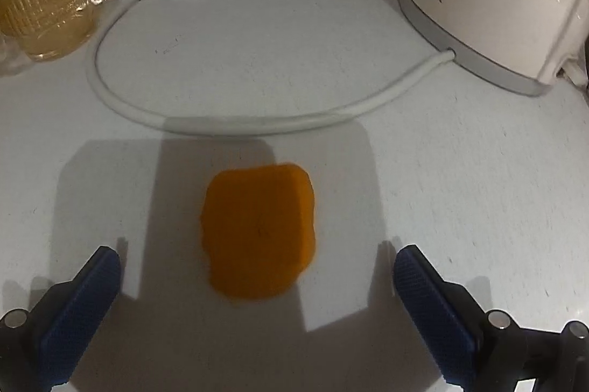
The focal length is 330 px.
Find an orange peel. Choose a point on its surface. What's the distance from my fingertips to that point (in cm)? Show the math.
Where the fingertips would meet: at (259, 247), depth ≈ 12.9 cm
Orange peel: at (260, 232), depth ≈ 10.7 cm
Forward = object depth - fingertip depth = 10.7 - 12.9 = -2.2 cm
Right of the fingertips ≈ 0.0 cm
Down from the fingertips ≈ -1.1 cm
Straight-line distance = √(forward² + right² + down²) = √((-2.2)² + 0.0² + (-1.1)²) = 2.5 cm
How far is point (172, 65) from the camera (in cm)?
17.3
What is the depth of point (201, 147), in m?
0.14
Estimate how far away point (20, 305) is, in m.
0.10
